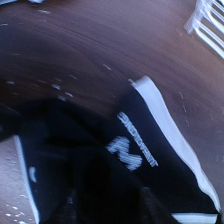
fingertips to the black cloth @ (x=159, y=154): 6.4cm
